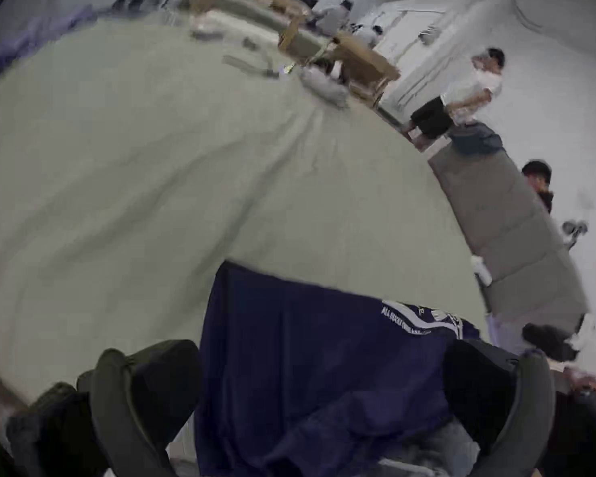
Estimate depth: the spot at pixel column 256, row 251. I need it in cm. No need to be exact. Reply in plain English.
The depth is 26 cm.
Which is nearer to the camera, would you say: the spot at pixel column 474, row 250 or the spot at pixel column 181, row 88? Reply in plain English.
the spot at pixel column 181, row 88
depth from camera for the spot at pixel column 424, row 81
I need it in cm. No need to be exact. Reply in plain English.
The camera is 274 cm from the spot at pixel column 424, row 81.
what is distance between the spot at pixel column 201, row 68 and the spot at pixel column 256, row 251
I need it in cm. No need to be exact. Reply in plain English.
Straight line: 45 cm.
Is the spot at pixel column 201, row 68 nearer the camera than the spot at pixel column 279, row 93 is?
yes
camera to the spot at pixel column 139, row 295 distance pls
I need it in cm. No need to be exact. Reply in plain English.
It's about 17 cm away.
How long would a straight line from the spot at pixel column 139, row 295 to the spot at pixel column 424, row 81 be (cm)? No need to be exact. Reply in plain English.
That's roughly 423 cm.
